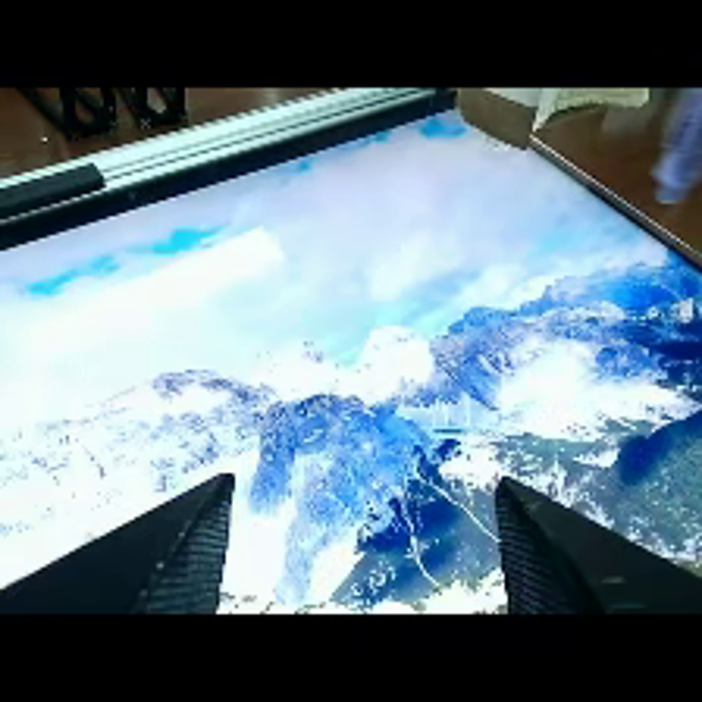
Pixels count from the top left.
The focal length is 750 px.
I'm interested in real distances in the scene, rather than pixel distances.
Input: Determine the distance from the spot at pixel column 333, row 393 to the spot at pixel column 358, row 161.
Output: ~45.3 centimetres
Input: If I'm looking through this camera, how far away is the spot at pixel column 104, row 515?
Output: ~64.6 centimetres
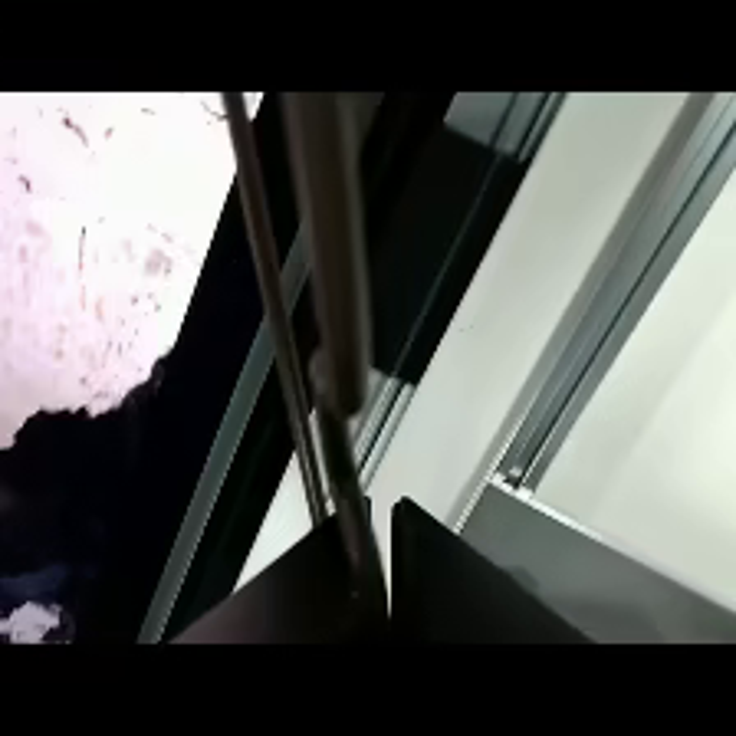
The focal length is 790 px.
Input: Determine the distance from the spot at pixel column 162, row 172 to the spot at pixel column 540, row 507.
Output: ~21.6 centimetres
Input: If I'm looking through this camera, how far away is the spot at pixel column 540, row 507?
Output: ~30.9 centimetres
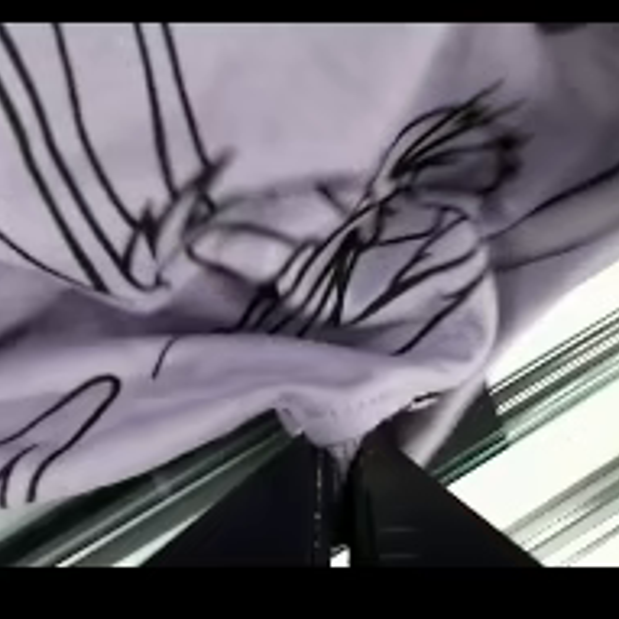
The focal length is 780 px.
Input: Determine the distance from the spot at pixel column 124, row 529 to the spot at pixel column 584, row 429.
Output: ~18.2 centimetres
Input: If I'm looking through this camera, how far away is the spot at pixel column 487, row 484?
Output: ~30.7 centimetres
